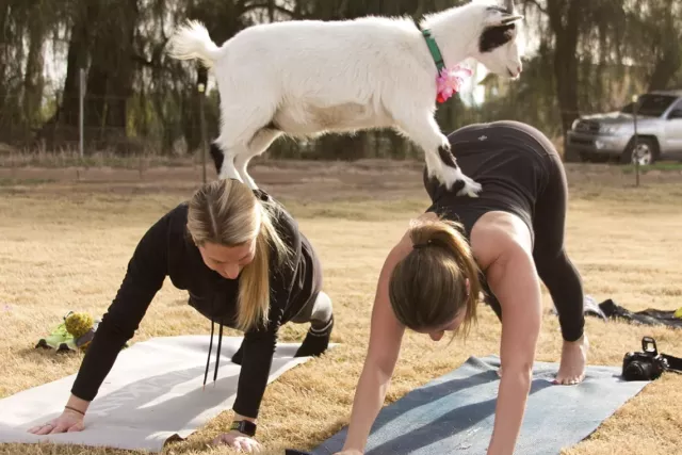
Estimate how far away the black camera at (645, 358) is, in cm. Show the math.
Edges: (622, 365), (668, 365)
Real size ≈ 16.8 cm
Size in the image = 668 - 622 = 46 px
Focal length ≈ 870 px
Distance = focal length × real size / size in the image = 870 × 16.8 / 46 = 317.7 cm
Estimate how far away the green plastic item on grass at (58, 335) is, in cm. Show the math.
Edges: (35, 346), (76, 346)
Real size ≈ 16.5 cm
Size in the image = 76 - 35 = 41 px
Distance = focal length × real size / size in the image = 870 × 16.5 / 41 = 350.1 cm
